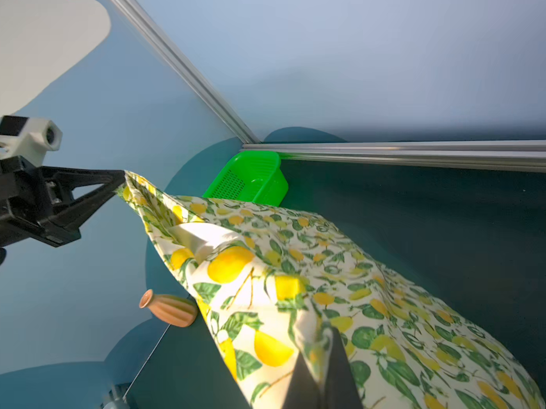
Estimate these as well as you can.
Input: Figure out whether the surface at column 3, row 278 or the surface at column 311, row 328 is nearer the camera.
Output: surface at column 311, row 328
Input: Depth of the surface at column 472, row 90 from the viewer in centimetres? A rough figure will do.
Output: 32
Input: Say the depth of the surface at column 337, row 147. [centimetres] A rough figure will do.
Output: 59
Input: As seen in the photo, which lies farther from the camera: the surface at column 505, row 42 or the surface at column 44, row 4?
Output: surface at column 44, row 4
